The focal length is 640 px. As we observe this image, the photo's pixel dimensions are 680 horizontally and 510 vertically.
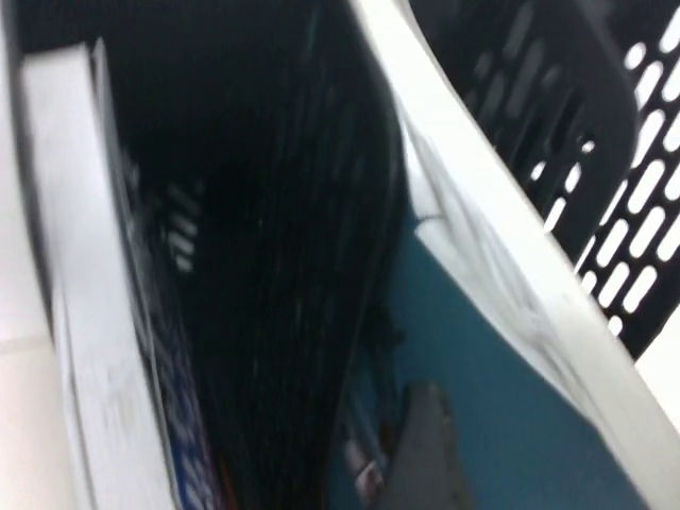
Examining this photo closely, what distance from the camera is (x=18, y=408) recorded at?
1.320 feet

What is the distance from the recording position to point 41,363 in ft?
1.380

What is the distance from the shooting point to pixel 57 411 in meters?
0.406
